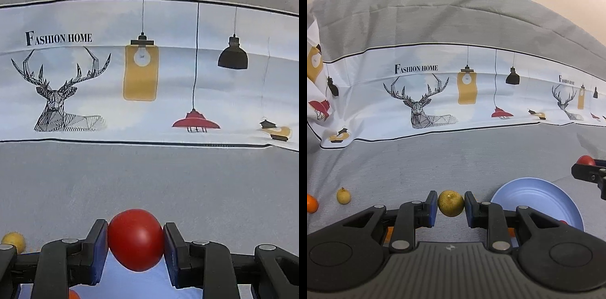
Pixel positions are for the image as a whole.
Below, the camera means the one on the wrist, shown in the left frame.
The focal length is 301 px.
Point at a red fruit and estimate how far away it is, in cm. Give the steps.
Position in the image: (135, 239)
Opposite edges: (136, 208), (136, 271)
Size in the image = 271 - 208 = 63 px
Actual size ≈ 3.0 cm
Distance = focal length * actual size / size in the image = 301 * 3.0 / 63 = 14.3 cm
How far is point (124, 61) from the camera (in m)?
0.539
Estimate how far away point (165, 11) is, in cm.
49.5
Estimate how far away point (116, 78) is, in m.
0.549
